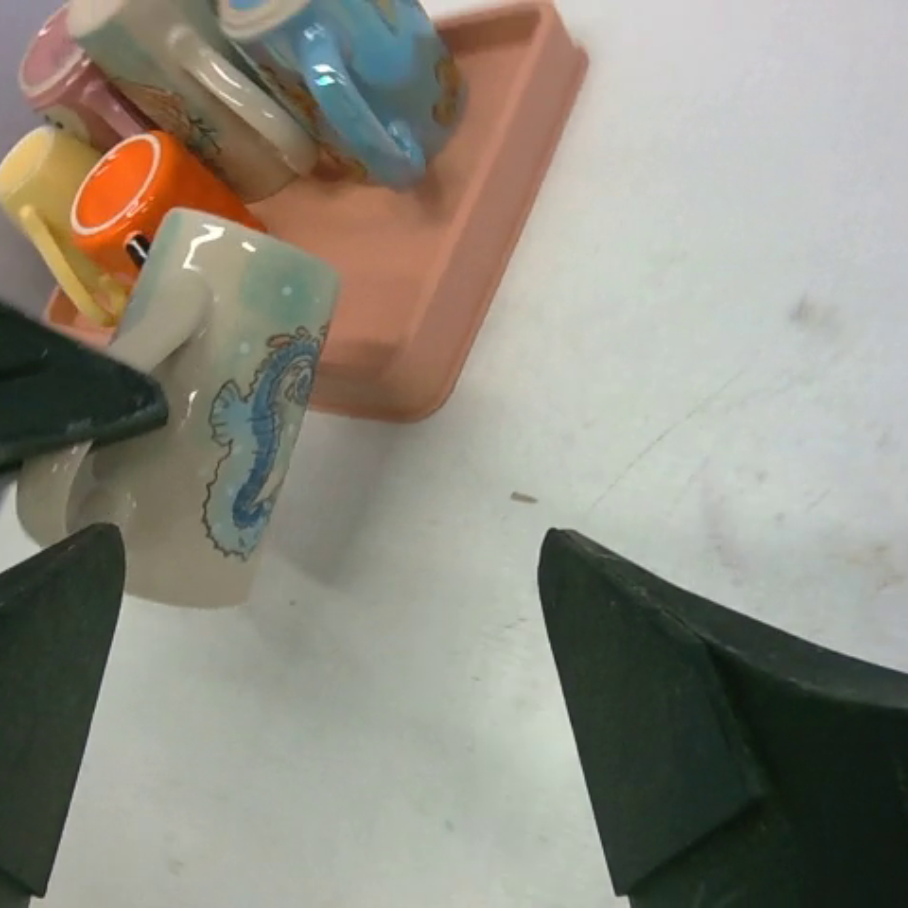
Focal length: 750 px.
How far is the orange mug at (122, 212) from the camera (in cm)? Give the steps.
Actual span ≈ 8.5 cm
Edges: (72, 231), (215, 177)
Span in the image = √((215 − 72)² + (231 − 177)²) = 153 px
Depth = focal length × actual span / span in the image = 750 × 8.5 / 153 = 41.7 cm
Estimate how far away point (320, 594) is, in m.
0.351
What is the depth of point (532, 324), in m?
0.350
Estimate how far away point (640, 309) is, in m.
0.323
